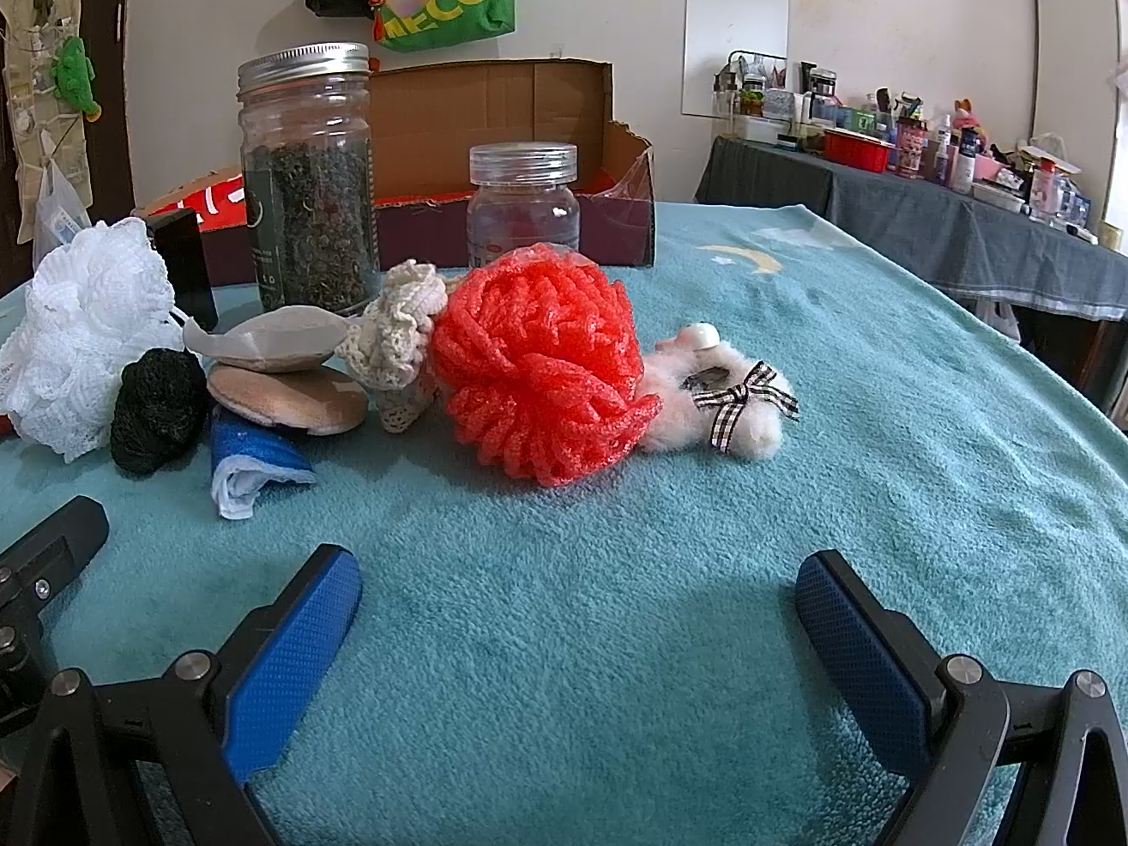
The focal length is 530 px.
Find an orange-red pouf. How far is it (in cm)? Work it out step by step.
Location: (534, 342)
Edges: (450, 395), (636, 337)
Apparent size = √((636 − 450)² + (395 − 337)²) = 195 px
True size ≈ 4.8 cm
Depth = focal length × true size / apparent size = 530 × 4.8 / 195 = 13.0 cm
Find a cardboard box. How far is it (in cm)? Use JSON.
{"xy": [430, 114], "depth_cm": 46.6}
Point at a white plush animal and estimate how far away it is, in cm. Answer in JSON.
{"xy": [691, 354], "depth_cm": 17.8}
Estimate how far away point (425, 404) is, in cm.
15.5
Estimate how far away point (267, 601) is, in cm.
10.0
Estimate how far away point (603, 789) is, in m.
0.07
